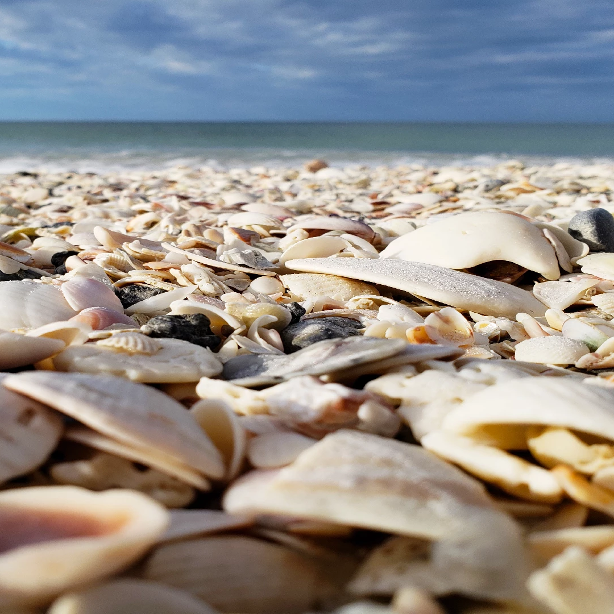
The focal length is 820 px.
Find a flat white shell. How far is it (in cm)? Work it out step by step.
Pixel: (430, 284)
Edges: (290, 261), (545, 307)
Span in the image = sqrt((545 - 290)**2 + (307 - 261)**2) = 259 px
Actual span ~ 6.0 cm
Depth = focal length * actual span / span in the image = 820 * 6.0 / 259 = 19.0 cm
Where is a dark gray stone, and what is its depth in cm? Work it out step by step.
Pixel: (318, 331)
Edges: (282, 339), (360, 323)
Span in the image = sqrt((360 - 282)**2 + (339 - 323)**2) = 80 px
Actual span ~ 1.6 cm
Depth = focal length * actual span / span in the image = 820 * 1.6 / 80 = 16.4 cm
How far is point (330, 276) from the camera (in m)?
0.201
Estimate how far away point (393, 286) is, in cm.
19.0
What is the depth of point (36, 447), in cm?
9.6
